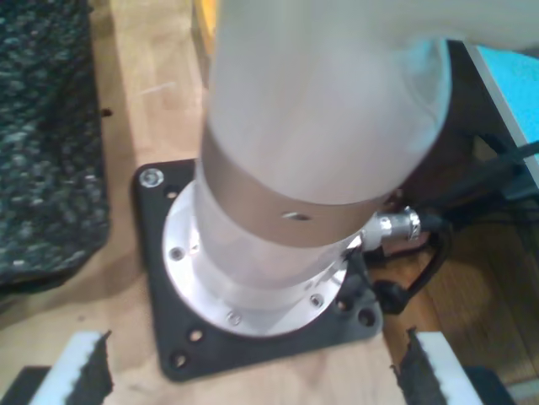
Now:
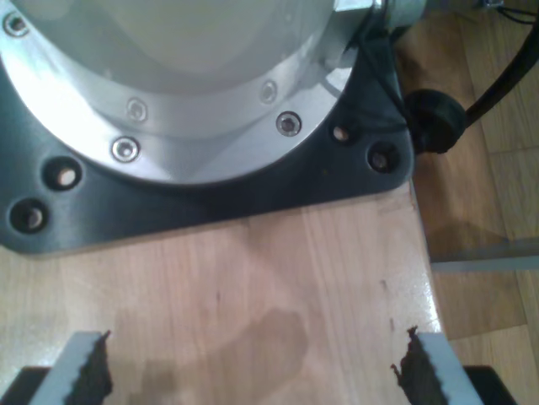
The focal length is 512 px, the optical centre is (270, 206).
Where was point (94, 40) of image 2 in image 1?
moved
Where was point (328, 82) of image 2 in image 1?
[334, 277]
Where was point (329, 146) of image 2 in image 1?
[336, 312]
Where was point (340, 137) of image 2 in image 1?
[341, 306]
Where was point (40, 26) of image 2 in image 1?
moved
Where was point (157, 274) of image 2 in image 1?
[247, 391]
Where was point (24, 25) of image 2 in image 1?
moved
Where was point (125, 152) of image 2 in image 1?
[234, 320]
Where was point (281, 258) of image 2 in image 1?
[315, 379]
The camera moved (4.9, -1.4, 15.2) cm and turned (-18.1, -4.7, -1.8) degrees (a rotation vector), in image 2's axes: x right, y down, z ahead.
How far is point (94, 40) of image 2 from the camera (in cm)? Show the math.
Same point in image 1: it moved, so can't triangulate
Depth: about 8.0 cm
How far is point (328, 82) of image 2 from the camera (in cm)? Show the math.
Same point in image 1: (334, 277)
Lens distortion: small
Without the rotation = (334, 277) rotated by (18.1, 4.7, 1.8) degrees = (378, 116)
Shift in x = 378 - 328 = 50 px
Pixels from centre = 378 - 270 = 108 px
Depth = (focal length * move right - pixels from centre * move ahead) / shift = (512 * 4.9 - 108 * 15.2) / 50 = (2508.8 - 1641.6) / 50 = 867.2 / 50 = 17.3 cm
